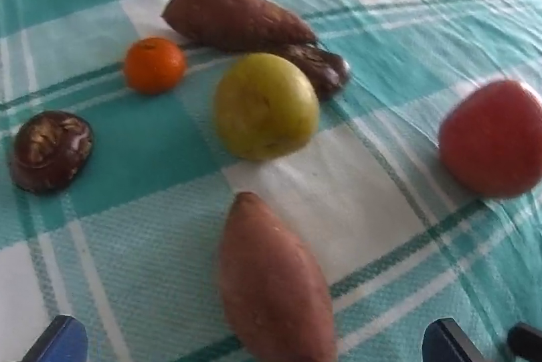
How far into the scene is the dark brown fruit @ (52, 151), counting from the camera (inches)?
Its depth is about 6.9 in.

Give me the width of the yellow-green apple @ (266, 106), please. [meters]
I'd put it at 0.048 m.

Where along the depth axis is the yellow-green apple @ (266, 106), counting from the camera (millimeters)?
Its depth is about 173 mm.

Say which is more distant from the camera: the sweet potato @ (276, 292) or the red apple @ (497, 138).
The red apple lies farther out.

